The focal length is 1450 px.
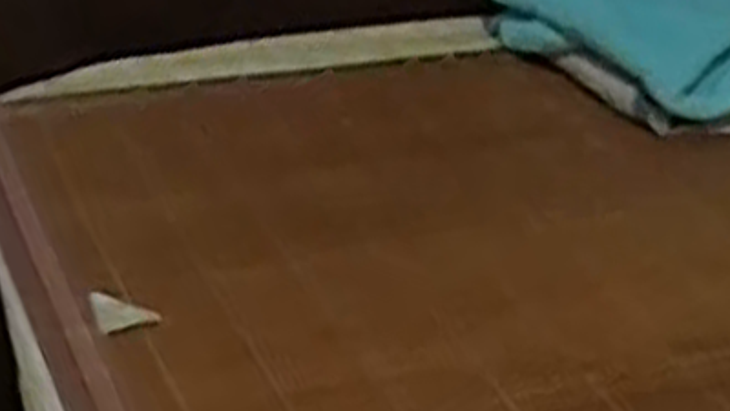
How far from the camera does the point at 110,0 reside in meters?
1.08

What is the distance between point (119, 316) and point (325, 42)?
389mm

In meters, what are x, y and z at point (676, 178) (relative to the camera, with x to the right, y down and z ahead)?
(0.196, -0.017, 0.934)

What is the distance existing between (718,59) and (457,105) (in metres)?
0.18

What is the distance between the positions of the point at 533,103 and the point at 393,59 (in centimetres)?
10.8

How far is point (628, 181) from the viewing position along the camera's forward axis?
932 millimetres

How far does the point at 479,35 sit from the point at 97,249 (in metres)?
0.41

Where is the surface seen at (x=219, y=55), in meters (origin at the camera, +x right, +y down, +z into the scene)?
(-0.105, -0.108, 1.052)

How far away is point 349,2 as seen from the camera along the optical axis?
1.22m

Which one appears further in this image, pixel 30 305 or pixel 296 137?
pixel 296 137

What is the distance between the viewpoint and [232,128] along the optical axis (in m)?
0.92

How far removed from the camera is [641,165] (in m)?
0.95

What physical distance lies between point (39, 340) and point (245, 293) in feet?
0.36

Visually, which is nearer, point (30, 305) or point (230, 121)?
point (30, 305)

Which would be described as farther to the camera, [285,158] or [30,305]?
[285,158]

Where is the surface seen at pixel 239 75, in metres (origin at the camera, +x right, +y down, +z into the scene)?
(-0.089, -0.091, 1.029)

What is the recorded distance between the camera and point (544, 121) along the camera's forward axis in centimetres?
102.6

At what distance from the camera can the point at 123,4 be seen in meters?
1.08

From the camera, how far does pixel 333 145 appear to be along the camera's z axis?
0.94 metres

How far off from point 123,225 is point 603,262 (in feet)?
0.91

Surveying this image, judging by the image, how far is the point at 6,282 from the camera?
2.622 feet
